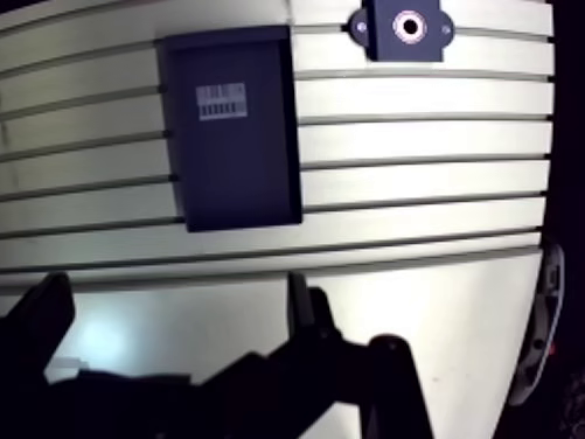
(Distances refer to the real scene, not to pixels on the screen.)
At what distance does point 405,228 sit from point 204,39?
31.2 cm

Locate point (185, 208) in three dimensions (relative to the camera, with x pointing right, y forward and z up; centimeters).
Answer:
(-11.3, 46.4, 1.2)

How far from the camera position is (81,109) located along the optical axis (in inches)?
17.54

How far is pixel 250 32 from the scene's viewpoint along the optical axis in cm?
40.9

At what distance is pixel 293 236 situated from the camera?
519 millimetres

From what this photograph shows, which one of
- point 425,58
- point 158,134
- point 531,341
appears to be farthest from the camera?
point 531,341

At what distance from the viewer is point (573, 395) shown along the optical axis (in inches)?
72.80

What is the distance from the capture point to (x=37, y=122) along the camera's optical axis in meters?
0.444

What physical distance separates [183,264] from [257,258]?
0.290 feet

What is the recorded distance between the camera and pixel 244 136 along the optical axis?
1.535 ft

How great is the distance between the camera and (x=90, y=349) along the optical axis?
0.541m

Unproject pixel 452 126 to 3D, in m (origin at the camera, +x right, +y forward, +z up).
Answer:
(0.186, 0.487, 0.107)

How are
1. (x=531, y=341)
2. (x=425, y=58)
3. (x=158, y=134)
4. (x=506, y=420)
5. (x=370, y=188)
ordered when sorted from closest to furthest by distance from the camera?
(x=425, y=58) < (x=158, y=134) < (x=370, y=188) < (x=531, y=341) < (x=506, y=420)

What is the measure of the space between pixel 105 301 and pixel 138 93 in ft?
0.844

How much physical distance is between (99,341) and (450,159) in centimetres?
49.9

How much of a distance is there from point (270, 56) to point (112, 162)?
209mm

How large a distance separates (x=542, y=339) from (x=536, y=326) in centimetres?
2.3

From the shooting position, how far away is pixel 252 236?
1.688 ft

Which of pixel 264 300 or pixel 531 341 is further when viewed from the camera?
pixel 531 341

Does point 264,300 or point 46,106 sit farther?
point 264,300

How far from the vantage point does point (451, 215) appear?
1.725 feet

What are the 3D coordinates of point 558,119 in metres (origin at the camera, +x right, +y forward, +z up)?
(1.041, 1.488, 0.390)

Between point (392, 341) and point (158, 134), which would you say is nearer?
point (392, 341)
